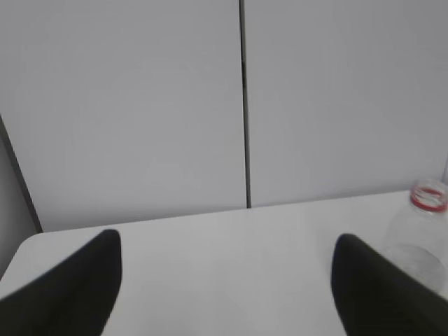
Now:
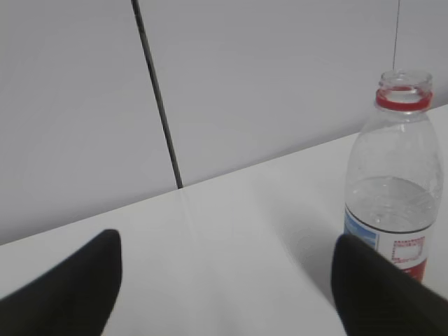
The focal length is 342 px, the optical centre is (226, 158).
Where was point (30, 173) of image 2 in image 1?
[185, 190]
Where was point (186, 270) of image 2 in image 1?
[286, 292]
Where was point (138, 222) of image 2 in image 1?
[252, 243]
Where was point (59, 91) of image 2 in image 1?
[218, 138]
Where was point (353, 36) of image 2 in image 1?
out of view
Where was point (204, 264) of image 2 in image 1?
[301, 292]
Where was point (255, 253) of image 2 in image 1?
hidden
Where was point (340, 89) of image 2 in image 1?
out of view
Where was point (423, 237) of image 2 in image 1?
out of view
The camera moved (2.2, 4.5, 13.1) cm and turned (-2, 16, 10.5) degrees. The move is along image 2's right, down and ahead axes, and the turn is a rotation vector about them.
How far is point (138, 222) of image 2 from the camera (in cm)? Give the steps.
Same point in image 1: (252, 243)
Lens distortion: small
Corrected for the turn = (252, 243) rotated by (2, -16, -10.5) degrees = (170, 234)
Shift in x = 170 - 138 = 32 px
Pixels from centre = 170 - 226 = -56 px
Depth = (focal length · move right - pixels from centre · move ahead) / shift = (342 · 2.2 - (-56) · 13.1) / 32 = (752.4 - (-733.6)) / 32 = 1486 / 32 = 46.4 cm
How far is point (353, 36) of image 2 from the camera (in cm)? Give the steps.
Same point in image 1: out of view, so can't triangulate
Estimated depth ≈ 54.1 cm
